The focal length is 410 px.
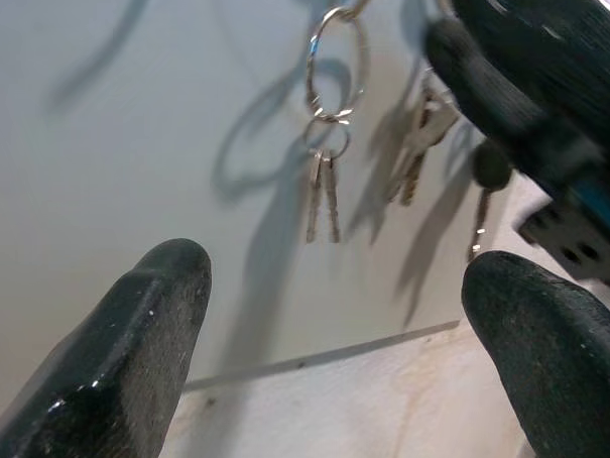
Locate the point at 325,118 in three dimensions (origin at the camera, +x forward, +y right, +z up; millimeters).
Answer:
(173, 9, 47)

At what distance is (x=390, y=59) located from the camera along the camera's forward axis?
0.18 metres

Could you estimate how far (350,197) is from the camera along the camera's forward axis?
7.78 inches

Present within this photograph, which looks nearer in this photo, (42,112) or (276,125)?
(42,112)

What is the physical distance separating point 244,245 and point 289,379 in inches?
3.67

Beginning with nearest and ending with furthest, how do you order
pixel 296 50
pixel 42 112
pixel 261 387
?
pixel 42 112 → pixel 296 50 → pixel 261 387

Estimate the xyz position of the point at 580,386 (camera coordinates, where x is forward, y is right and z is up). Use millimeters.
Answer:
(62, 42, -24)

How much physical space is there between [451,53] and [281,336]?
148 millimetres

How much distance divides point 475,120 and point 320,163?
0.213ft

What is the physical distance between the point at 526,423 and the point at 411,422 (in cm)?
28.0

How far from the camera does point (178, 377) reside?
0.271ft

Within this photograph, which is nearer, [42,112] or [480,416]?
[42,112]

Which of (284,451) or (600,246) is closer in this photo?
(600,246)

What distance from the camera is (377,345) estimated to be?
0.26m

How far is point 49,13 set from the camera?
0.11m

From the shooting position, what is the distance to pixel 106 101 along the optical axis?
0.13 meters

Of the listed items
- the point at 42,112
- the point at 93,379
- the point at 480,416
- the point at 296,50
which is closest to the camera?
the point at 93,379

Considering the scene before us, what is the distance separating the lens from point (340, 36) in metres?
0.16

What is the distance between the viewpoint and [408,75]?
0.19 meters

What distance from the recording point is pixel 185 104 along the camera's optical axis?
0.457 ft

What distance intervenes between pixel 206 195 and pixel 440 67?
9.7cm

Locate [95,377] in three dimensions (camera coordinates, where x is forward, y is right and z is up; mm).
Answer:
(56, -29, -20)

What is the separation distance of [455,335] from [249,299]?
0.20 m
